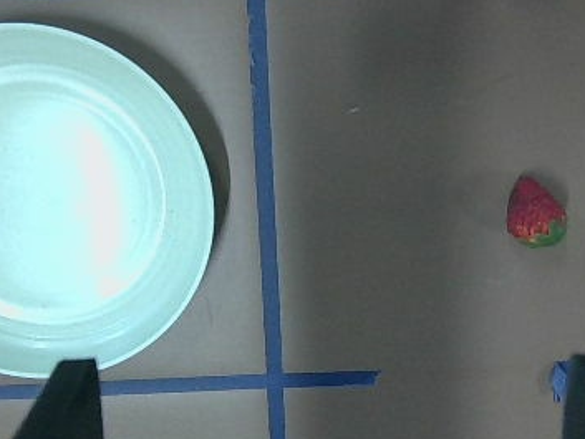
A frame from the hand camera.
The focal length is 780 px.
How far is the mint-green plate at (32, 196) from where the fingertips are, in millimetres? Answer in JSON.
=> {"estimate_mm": 315}
